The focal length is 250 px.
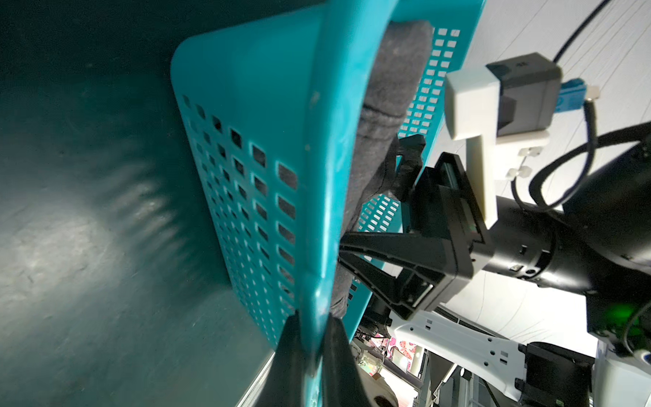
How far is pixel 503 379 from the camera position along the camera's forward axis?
373 mm

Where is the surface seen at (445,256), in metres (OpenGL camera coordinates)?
(0.071, -0.029, -0.149)

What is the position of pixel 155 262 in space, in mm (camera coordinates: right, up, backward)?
(-94, -30, -133)

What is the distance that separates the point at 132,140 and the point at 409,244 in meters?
0.154

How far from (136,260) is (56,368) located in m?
0.052

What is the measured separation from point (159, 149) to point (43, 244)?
0.053 metres

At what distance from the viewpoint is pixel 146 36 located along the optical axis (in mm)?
91

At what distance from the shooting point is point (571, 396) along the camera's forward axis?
33.9 centimetres

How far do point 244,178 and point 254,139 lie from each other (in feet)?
0.072

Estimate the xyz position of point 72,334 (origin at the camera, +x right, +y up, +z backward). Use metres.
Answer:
(-0.117, -0.056, -0.110)

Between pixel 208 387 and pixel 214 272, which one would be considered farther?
pixel 208 387

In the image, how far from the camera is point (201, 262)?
0.165 metres

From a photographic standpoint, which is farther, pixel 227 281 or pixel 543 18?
pixel 543 18

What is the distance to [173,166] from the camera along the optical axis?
121 mm

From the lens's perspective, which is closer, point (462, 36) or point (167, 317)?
point (167, 317)

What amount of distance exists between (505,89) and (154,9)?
6.15 inches

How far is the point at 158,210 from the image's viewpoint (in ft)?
0.404

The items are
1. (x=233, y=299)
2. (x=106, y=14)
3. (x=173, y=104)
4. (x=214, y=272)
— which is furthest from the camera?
(x=233, y=299)

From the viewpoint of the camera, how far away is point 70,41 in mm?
75

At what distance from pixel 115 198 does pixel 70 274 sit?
34mm

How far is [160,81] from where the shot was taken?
0.334 ft

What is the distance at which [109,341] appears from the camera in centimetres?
12.7

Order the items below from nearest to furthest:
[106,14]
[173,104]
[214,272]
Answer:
[106,14], [173,104], [214,272]
